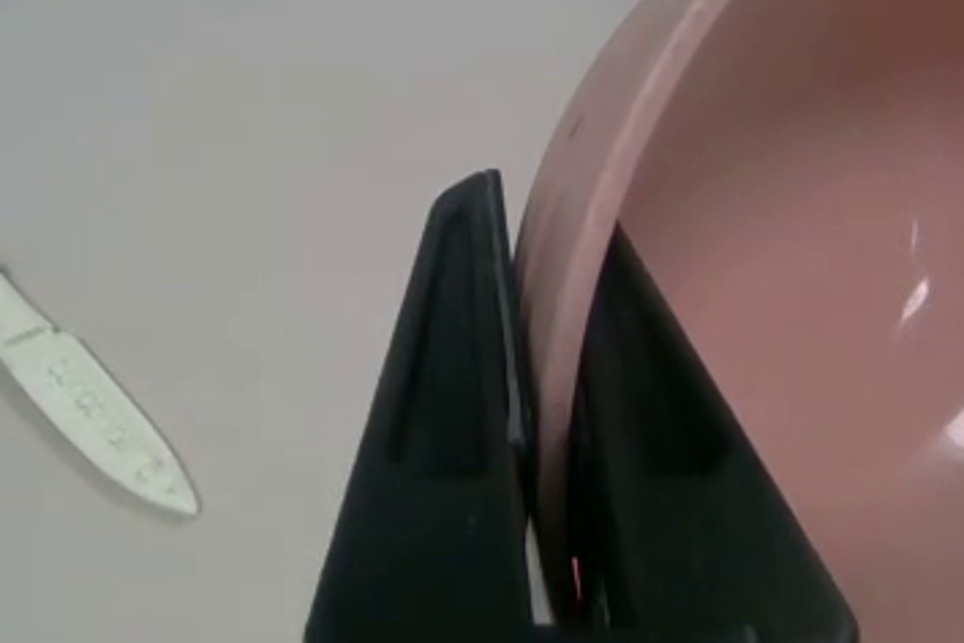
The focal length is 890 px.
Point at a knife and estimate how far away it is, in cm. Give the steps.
Pixel: (53, 374)
Edges: (23, 390), (77, 340)
Apparent span = √((77 - 23)² + (390 - 340)²) = 74 px
Actual span ≈ 2.7 cm
Distance from the camera = focal length · actual span / apparent span = 890 · 2.7 / 74 = 32.5 cm
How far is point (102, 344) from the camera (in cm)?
36.9
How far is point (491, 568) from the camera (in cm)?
6.6
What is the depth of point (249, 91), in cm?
51.5
